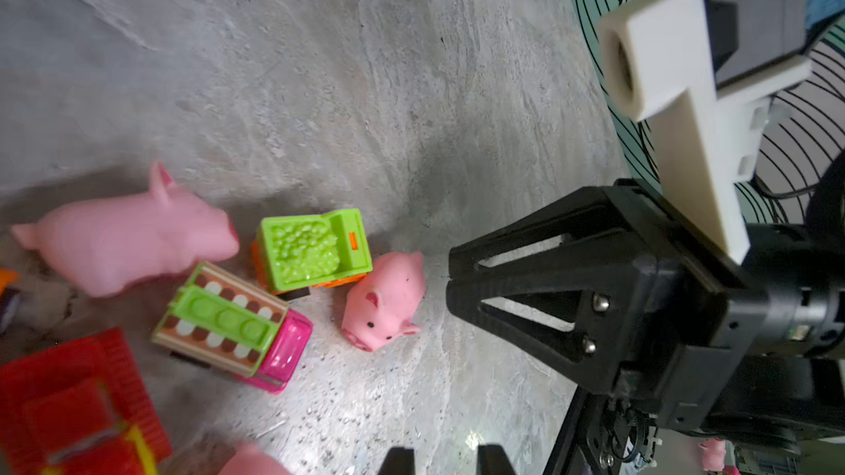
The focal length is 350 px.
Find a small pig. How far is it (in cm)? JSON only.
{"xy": [385, 296], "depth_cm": 15.2}
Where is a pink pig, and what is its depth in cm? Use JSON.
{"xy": [111, 242], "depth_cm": 9.5}
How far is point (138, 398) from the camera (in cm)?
10.1
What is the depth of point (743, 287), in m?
0.113
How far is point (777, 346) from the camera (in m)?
0.142
